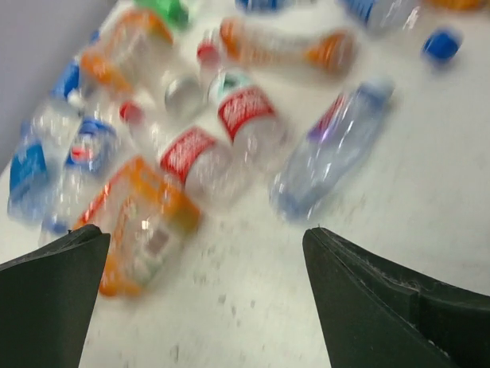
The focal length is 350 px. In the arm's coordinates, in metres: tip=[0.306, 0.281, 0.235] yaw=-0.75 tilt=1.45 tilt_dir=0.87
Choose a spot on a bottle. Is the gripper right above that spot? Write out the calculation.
Bottle: at (339, 141)
Going straight down, the gripper lands at: (298, 325)
Error right in the picture ≈ 0.073 m
Error up in the picture ≈ 0.173 m
Picture right, in the arm's axes = (cos(yaw), sin(yaw)) = (cos(-0.75), sin(-0.75)) = (0.732, -0.682)
Picture up, in the arm's axes = (-sin(yaw), cos(yaw)) = (0.682, 0.732)
Move = error right · picture right + error up · picture up = 0.073 · (0.732, -0.682) + 0.173 · (0.682, 0.732) = (0.171, 0.077) m
New position = tip + move = (0.306, 0.281) + (0.171, 0.077) = (0.477, 0.358) m
Distance to move = √(0.171² + 0.077²) = 0.188 m
Lined up (within 0.02 m)? 0.188 ≥ 0.02, so no
